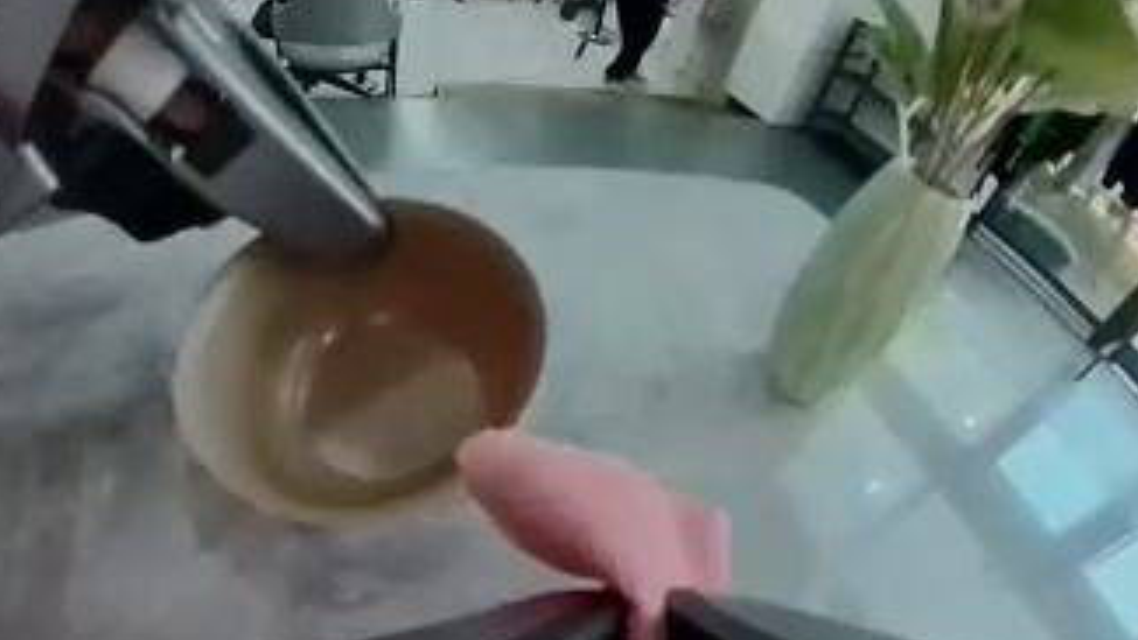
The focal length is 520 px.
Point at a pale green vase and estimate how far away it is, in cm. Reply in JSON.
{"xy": [884, 253], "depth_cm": 18.9}
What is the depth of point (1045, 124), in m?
1.860
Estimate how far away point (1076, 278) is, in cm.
235.9
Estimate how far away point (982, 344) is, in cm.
189.6
